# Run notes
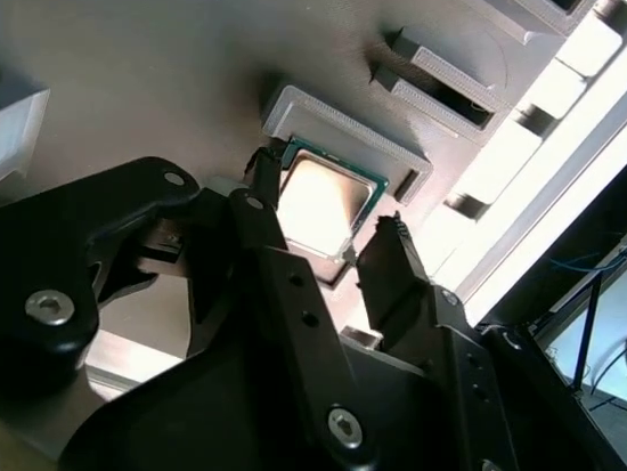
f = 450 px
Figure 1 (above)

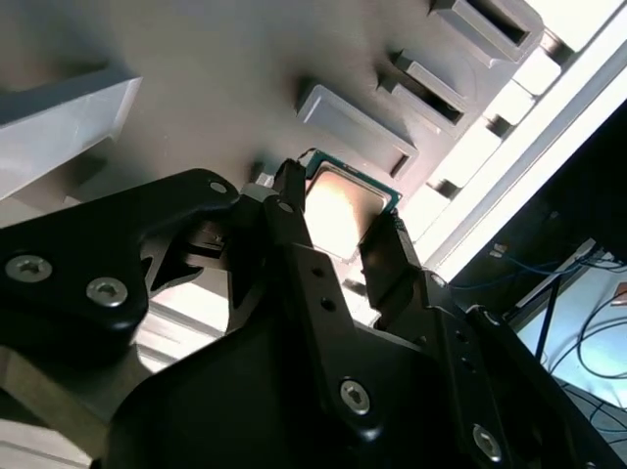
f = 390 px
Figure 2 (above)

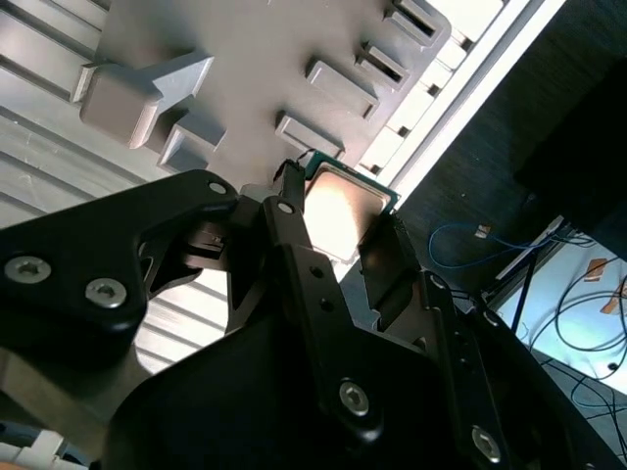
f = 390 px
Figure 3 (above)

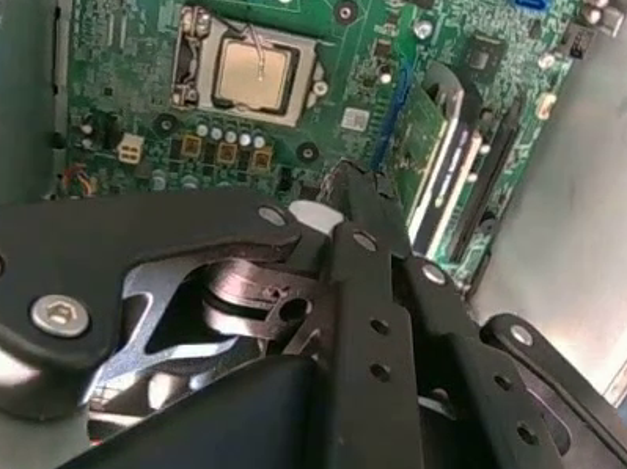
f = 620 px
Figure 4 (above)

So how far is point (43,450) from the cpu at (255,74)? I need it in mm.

255 mm

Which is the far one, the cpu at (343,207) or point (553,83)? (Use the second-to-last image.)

Point (553,83)

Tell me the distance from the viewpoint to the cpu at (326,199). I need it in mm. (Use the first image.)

156 mm

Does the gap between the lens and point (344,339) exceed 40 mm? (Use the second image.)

Yes

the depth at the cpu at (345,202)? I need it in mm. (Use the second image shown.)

149 mm

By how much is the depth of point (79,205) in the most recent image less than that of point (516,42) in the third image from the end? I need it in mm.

53 mm

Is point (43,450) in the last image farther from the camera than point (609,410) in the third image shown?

No

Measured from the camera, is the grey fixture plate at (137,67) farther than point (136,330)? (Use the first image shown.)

No

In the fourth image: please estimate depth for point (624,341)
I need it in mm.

214 mm

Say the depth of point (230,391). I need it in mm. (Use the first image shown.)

69 mm

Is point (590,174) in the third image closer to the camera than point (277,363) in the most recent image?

No

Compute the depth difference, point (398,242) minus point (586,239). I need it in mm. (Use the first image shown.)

-1037 mm

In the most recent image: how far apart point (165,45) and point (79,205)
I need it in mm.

227 mm

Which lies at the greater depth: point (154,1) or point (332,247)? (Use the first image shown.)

Point (332,247)

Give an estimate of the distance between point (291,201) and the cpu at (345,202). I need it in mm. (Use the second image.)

36 mm

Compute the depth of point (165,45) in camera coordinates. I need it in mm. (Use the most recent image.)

300 mm

